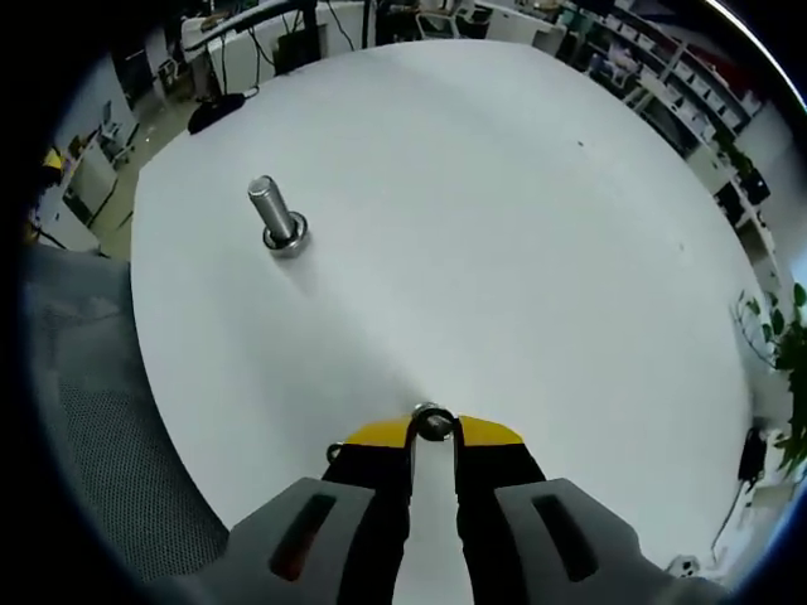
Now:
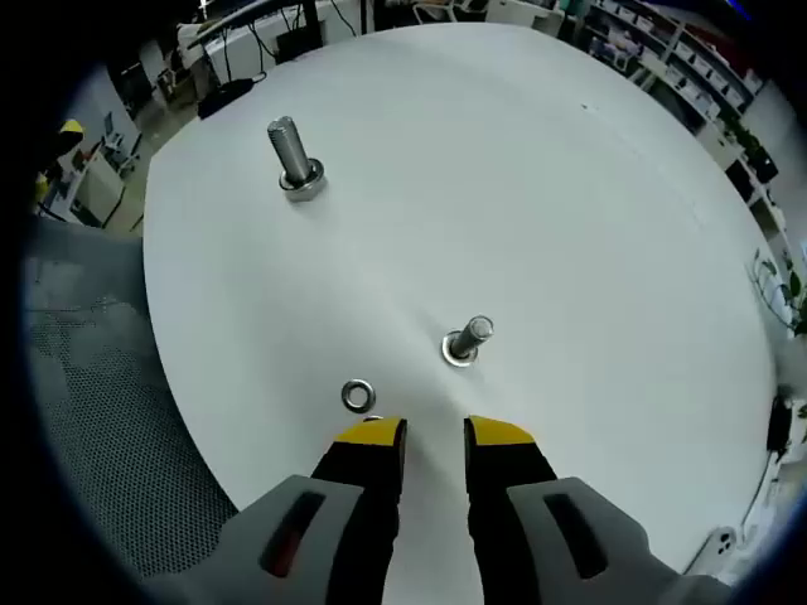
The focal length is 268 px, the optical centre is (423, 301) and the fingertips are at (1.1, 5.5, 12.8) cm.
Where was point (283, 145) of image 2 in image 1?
[264, 207]
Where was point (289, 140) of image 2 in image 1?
[271, 202]
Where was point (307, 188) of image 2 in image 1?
[291, 247]
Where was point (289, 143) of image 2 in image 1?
[271, 204]
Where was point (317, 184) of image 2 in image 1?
[301, 242]
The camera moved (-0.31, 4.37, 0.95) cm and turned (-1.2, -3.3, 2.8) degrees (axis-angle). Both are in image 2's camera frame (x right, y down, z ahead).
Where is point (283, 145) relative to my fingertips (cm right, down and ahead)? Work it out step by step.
In image 1: (264, 207)
Lens distortion: too large to triangulate
Depth by eye ≈ 13.5 cm
Right of the camera ≈ -9.2 cm
Down from the camera ≈ -10.2 cm
Offset = (right, down, depth) - fingertips = (-9.2, -10.2, 13.5) - (1.1, 5.5, 12.8) = (-10.3, -15.7, 0.7) cm
Between the fingers? no
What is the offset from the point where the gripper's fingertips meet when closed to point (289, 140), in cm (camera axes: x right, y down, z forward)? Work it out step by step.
In image 1: (271, 202)
Lens distortion: too large to triangulate
Depth by eye ≈ 13.4 cm
Right of the camera ≈ -8.7 cm
Down from the camera ≈ -10.4 cm
Offset = (right, down, depth) - fingertips = (-8.7, -10.4, 13.4) - (1.1, 5.5, 12.8) = (-9.8, -15.9, 0.6) cm
Between the fingers? no
